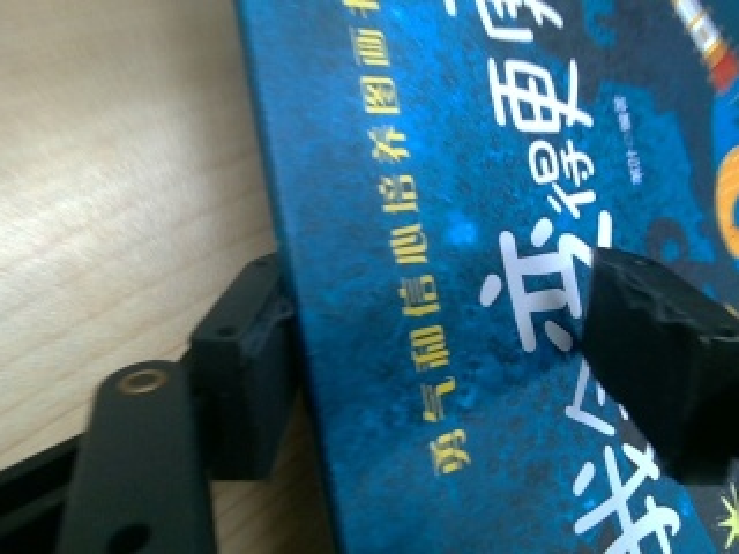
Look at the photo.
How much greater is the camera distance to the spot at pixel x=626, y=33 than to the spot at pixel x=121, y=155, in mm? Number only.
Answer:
29
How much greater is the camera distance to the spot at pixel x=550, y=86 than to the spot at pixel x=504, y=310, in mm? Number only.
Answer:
23
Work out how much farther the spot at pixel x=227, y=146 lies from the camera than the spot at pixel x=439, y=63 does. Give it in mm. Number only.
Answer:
24
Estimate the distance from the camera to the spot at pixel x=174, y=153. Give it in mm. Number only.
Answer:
122
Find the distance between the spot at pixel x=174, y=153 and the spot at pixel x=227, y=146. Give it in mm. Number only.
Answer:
13
